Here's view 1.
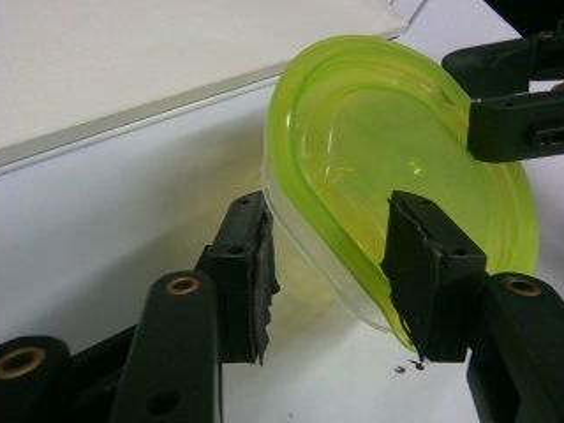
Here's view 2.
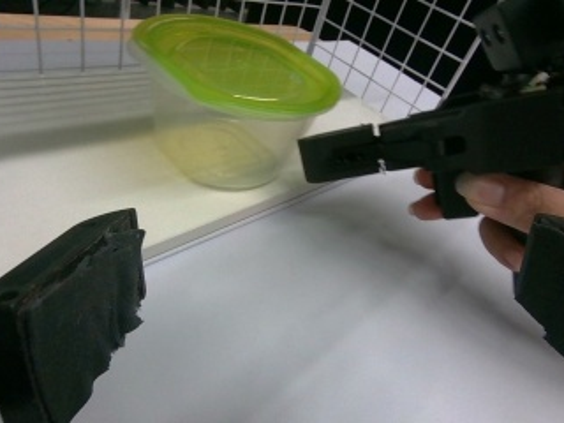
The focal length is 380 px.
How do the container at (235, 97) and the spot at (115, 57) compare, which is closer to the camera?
The container at (235, 97) is the nearer one.
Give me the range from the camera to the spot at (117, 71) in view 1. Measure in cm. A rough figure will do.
The camera is 16 centimetres from the spot at (117, 71) in view 1.
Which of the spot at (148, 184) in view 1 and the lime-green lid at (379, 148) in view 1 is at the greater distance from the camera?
The spot at (148, 184) in view 1 is farther.
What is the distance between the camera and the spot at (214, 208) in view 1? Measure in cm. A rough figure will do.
About 16 centimetres from the camera.
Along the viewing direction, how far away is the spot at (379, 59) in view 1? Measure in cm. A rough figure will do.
Looks like 14 centimetres.
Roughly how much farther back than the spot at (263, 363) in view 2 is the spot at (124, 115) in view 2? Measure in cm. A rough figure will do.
Roughly 8 centimetres farther from the camera.
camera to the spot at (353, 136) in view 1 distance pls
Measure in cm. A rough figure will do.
The depth is 12 centimetres.
